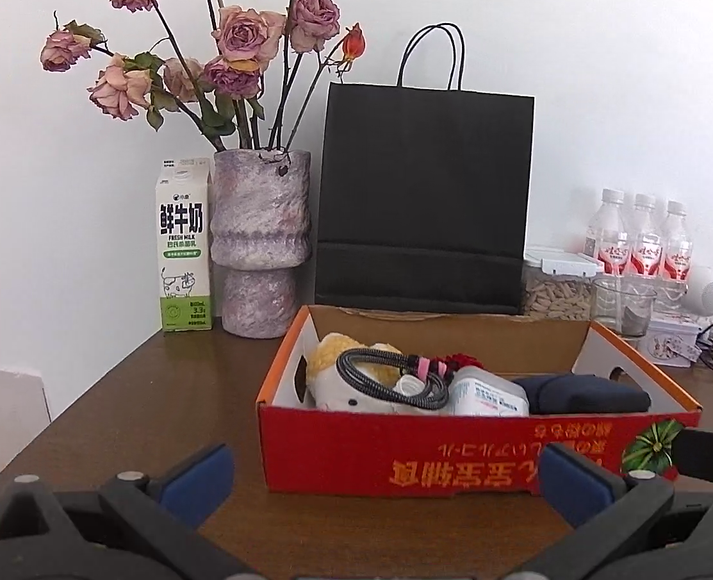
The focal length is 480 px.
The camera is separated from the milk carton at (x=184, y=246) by 607 mm.
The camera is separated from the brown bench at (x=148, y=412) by 411 mm.
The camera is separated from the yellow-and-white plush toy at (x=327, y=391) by 373 mm.
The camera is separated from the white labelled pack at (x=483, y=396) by 335 mm.
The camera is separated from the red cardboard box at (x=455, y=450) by 291 mm.
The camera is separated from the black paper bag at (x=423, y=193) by 563 mm.
